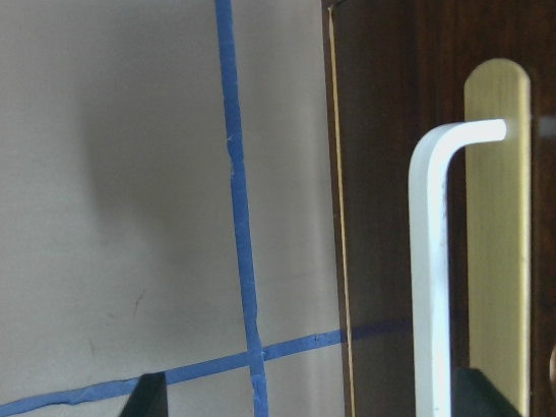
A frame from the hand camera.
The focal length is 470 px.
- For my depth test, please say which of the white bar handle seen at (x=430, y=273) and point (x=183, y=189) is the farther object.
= point (x=183, y=189)
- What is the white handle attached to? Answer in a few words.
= A gold-coloured plate
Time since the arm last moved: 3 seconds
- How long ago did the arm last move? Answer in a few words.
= 3 seconds
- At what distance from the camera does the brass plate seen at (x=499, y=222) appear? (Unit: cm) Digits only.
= 16.9
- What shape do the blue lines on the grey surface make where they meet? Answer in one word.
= Cross
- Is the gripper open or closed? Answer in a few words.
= It is open
